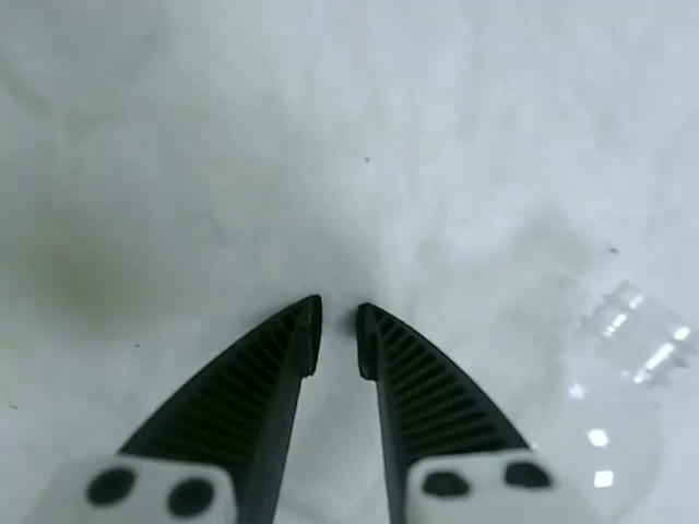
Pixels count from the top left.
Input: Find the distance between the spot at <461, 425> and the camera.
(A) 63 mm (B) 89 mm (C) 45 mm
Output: B
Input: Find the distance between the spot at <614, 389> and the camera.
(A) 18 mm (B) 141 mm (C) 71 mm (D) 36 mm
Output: B
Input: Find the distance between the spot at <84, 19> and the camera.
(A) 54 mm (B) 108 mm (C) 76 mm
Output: B
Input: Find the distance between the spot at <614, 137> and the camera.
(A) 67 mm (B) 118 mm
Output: B
